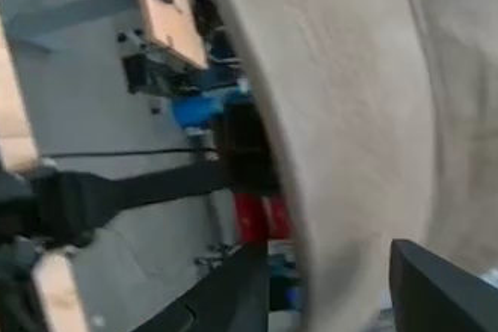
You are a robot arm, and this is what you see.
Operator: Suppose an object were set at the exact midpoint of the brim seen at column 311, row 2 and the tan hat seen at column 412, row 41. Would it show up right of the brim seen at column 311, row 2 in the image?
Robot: Yes.
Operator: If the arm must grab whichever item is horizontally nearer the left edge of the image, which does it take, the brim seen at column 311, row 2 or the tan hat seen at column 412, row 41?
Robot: The brim.
